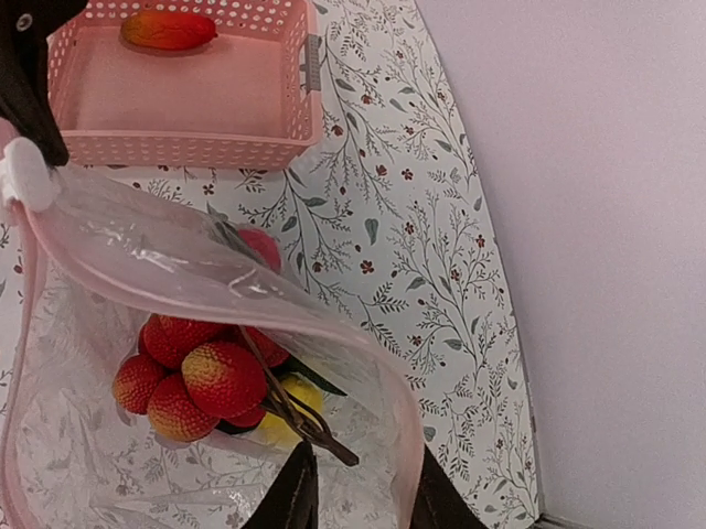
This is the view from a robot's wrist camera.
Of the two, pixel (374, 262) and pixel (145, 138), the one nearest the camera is pixel (145, 138).
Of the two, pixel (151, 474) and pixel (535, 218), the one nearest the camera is pixel (151, 474).
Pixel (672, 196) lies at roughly 31.1 centimetres from the camera.
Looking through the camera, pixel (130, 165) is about 32.2 centimetres away.
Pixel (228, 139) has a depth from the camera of 29.5 centimetres.
